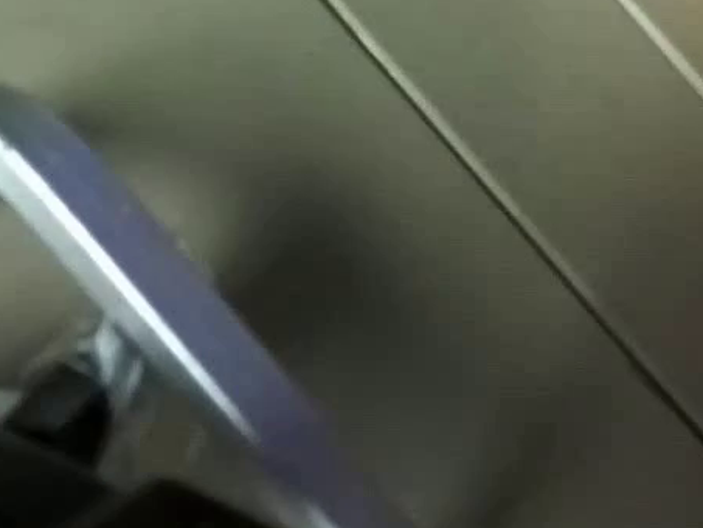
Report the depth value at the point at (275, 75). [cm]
approx. 20.3 cm
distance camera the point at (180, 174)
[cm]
approx. 18.3 cm
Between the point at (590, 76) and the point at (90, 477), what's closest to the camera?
the point at (90, 477)
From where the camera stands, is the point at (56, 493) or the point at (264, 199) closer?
the point at (56, 493)
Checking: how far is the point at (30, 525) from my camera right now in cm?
approx. 10.1 cm
